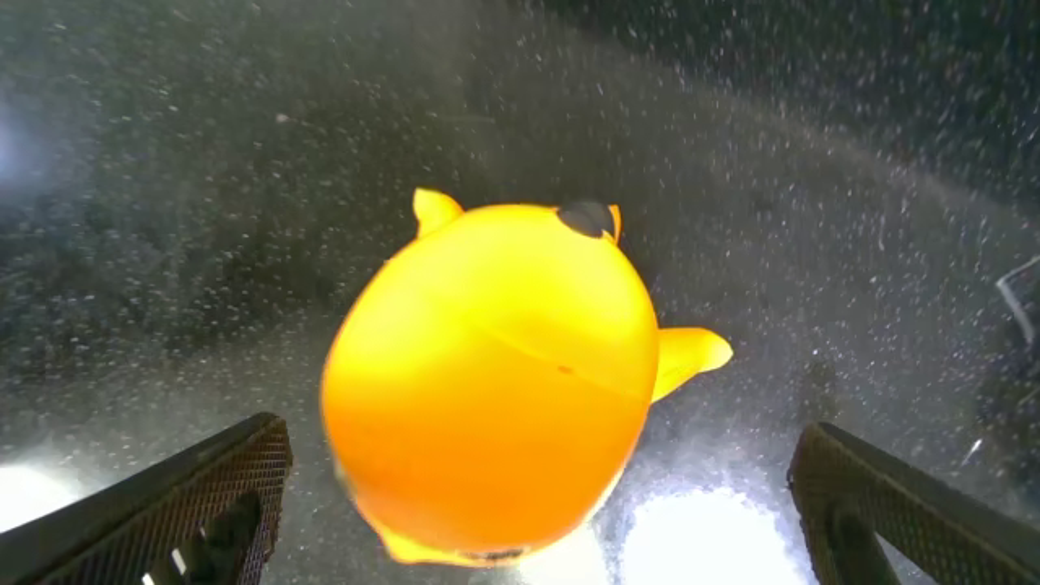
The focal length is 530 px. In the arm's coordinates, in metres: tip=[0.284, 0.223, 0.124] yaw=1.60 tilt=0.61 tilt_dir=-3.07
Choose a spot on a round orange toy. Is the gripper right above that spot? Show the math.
Round orange toy: pixel (489, 390)
Where the gripper would land: (510, 488)
Error right in the picture ≈ -0.002 m
Error up in the picture ≈ 0.019 m
Picture right, in the arm's axes = (cos(yaw), sin(yaw)) = (cos(1.60), sin(1.60)) = (-0.029, 1.000)
Picture up, in the arm's axes = (-sin(yaw), cos(yaw)) = (-1.000, -0.029)
Move = error right × picture right + error up × picture up = -0.002 × (-0.029, 1.000) + 0.019 × (-1.000, -0.029) = (-0.019, -0.003) m
Goal = tip + move = (0.284, 0.223) + (-0.019, -0.003) = (0.265, 0.220) m
Distance to move = √((-0.019)² + (-0.003)²) = 0.019 m
Lined up (within 0.02 m)? 0.019 < 0.02, so yes
